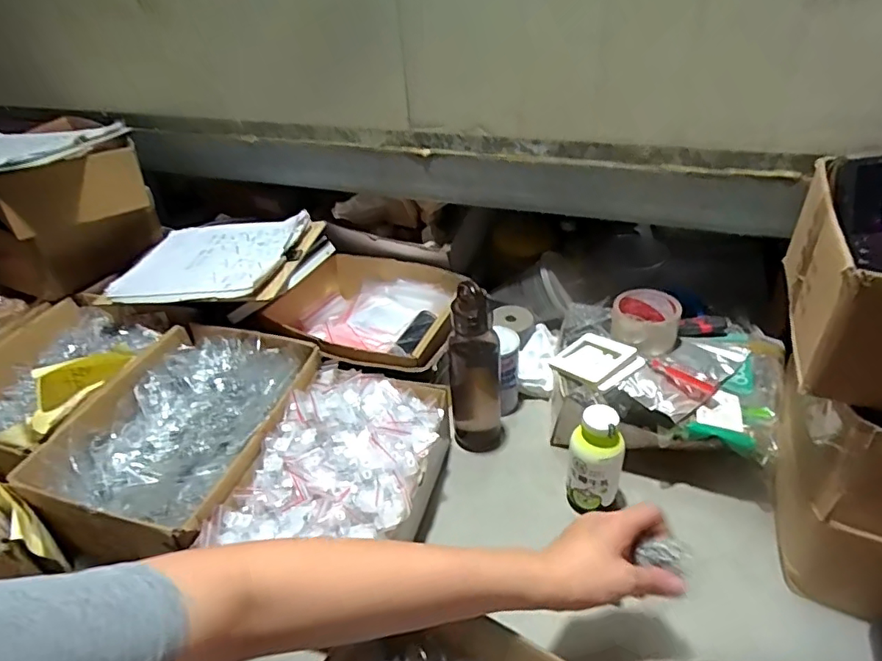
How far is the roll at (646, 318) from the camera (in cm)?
76.7
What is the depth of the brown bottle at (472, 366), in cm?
72.4
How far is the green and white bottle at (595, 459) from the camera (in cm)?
64.2
